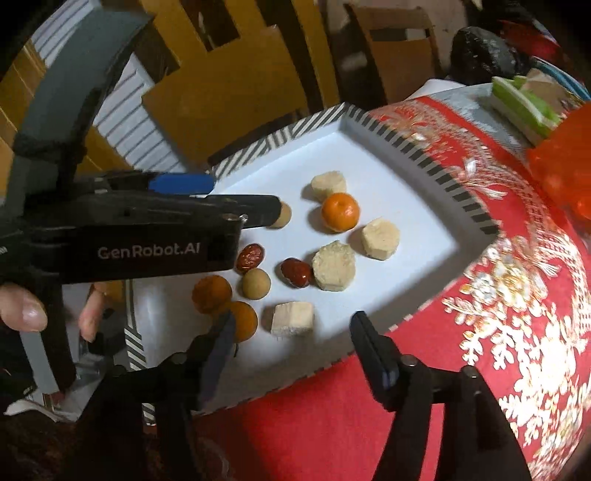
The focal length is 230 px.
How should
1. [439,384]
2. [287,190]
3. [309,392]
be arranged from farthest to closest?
[287,190], [309,392], [439,384]

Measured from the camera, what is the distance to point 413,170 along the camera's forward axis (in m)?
0.187

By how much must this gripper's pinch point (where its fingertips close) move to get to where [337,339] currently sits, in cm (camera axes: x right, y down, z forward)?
(3.3, 2.5, 2.8)

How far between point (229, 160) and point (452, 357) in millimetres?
283

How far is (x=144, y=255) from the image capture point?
68 mm

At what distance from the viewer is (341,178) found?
0.196 m

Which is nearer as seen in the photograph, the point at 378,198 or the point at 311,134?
the point at 378,198

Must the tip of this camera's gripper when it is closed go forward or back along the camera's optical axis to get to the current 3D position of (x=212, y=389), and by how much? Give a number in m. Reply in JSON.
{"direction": "back", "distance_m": 0.055}

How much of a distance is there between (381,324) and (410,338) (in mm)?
26

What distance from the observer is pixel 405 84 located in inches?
20.52

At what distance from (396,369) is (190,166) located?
72.9 cm

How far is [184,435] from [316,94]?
812mm

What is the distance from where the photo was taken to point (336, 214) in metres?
0.175

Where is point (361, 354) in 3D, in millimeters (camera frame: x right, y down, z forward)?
(32, 46, 96)

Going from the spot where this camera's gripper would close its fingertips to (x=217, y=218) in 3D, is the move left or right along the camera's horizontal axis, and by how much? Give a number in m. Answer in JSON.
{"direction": "left", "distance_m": 0.028}

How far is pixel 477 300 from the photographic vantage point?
0.444ft

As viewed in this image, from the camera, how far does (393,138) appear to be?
19.2 cm

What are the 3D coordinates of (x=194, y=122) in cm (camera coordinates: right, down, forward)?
(-25.2, -34.5, 47.6)

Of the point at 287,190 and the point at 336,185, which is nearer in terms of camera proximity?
the point at 336,185

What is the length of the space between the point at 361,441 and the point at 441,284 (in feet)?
0.435

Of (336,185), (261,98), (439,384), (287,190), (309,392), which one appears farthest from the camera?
(261,98)

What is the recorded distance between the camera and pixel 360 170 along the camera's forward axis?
219mm

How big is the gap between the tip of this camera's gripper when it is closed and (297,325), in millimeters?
19

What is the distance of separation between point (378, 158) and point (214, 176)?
18.5 cm

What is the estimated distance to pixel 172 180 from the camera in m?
0.151

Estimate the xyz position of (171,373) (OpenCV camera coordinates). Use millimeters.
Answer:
(-44, 43, 67)

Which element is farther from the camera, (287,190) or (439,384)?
(287,190)
